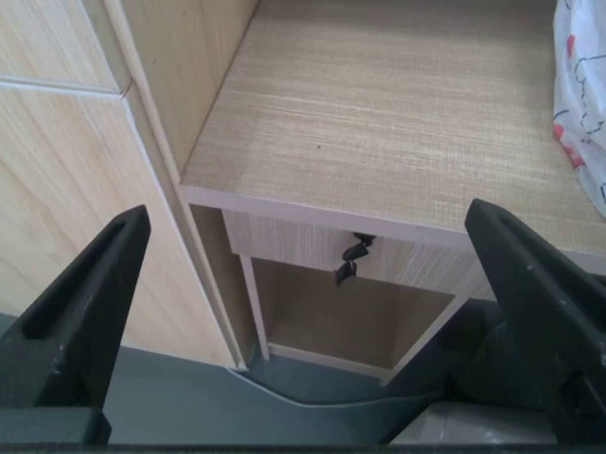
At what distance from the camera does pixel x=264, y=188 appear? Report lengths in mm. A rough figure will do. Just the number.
348

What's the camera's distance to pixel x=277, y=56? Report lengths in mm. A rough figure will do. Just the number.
447

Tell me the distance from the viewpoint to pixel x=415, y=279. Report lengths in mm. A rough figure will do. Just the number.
441

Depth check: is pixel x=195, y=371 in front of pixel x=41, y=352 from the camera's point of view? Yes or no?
no

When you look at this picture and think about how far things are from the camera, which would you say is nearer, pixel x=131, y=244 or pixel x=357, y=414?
pixel x=131, y=244

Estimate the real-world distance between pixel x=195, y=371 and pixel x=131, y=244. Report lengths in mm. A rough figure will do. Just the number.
890

